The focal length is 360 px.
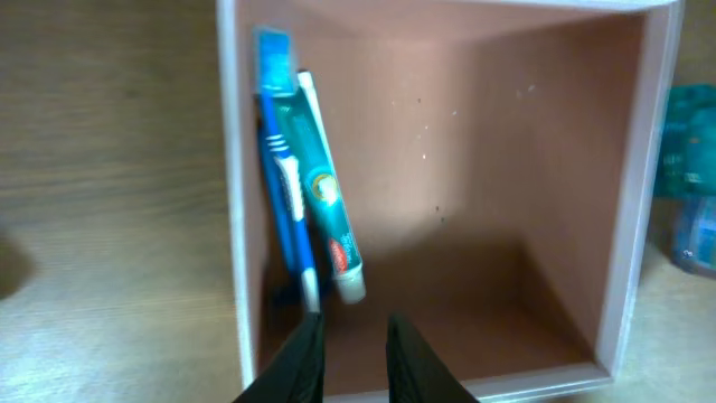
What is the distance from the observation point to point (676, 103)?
9.39 inches

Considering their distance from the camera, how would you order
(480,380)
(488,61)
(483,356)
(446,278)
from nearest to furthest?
(480,380) → (483,356) → (488,61) → (446,278)

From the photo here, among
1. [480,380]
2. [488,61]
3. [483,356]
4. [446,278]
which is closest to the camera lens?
[480,380]

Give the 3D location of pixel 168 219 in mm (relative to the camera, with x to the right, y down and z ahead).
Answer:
(-120, 11, 227)

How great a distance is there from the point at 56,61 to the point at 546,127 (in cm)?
29.6

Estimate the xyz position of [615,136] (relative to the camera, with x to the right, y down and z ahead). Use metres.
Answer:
(0.130, -0.034, 0.182)

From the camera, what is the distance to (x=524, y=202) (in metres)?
0.266

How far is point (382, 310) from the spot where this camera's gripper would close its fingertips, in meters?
0.176

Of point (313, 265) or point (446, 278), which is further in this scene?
point (446, 278)

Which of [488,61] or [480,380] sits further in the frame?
[488,61]

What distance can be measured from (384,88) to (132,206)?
0.173 meters

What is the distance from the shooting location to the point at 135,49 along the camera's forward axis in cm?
20.6

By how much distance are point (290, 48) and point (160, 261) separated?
0.156 meters

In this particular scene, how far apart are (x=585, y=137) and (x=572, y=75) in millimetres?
38

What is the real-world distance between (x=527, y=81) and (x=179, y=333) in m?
0.292

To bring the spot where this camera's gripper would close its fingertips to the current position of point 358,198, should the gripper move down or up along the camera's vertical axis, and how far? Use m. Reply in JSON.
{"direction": "up", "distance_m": 0.036}

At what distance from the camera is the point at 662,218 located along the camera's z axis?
0.955ft

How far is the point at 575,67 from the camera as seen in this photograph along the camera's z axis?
0.677ft

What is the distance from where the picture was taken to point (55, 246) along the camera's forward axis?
0.219m

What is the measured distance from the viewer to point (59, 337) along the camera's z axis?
0.230 metres

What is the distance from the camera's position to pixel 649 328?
313 mm

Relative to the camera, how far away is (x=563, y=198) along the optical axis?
22.5 centimetres

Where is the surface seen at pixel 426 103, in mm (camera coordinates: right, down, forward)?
(45, -66, 240)

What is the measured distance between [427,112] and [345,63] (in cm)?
6.3

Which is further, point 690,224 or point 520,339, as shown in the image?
point 690,224

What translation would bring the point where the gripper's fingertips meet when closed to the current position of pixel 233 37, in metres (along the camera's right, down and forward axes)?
(-0.045, -0.094, 0.038)

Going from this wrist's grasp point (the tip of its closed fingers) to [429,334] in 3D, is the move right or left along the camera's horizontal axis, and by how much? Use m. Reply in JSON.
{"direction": "right", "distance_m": 0.048}
